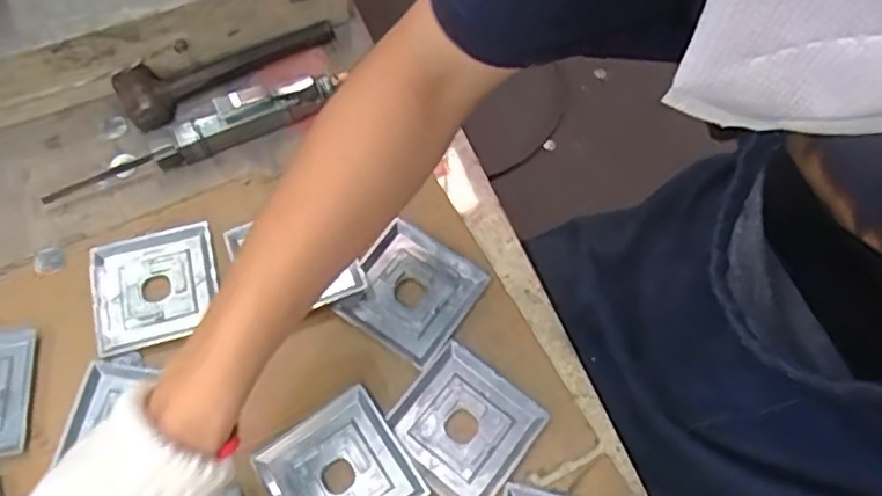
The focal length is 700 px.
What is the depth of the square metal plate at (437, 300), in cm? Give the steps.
Edge pixels: (445, 245), (379, 340)
Physical span across the line of sight ≈ 8.8 cm
Apparent span = √((445 - 379)² + (340 - 245)²) = 116 px
Depth = focal length × physical span / apparent span = 700 × 8.8 / 116 = 53.1 cm
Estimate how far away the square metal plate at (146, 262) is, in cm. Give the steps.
Edge pixels: (92, 305), (217, 274)
Physical span across the line of sight ≈ 9.8 cm
Apparent span = √((217 - 92)² + (305 - 274)²) = 129 px
Depth = focal length × physical span / apparent span = 700 × 9.8 / 129 = 53.2 cm
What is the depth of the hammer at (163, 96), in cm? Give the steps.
Edge pixels: (123, 111), (329, 22)
Physical span across the line of sight ≈ 19.5 cm
Apparent span = √((329 - 123)² + (111 - 22)²) = 224 px
Depth = focal length × physical span / apparent span = 700 × 19.5 / 224 = 60.9 cm
